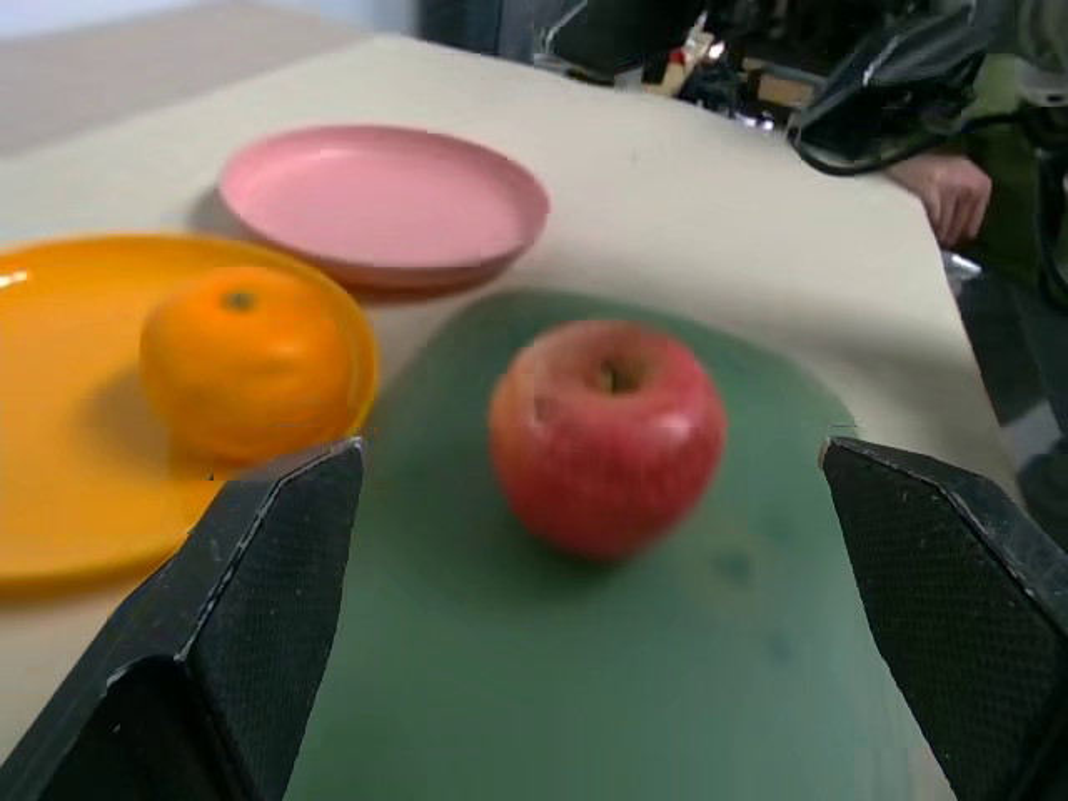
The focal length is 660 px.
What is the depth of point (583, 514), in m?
0.20
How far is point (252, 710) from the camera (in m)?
0.06
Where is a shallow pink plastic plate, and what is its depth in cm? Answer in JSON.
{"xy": [397, 207], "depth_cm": 41.5}
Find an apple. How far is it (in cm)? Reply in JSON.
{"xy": [606, 409], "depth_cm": 19.4}
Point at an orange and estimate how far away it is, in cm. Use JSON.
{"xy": [246, 362], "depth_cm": 22.1}
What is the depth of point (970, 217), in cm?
71.3
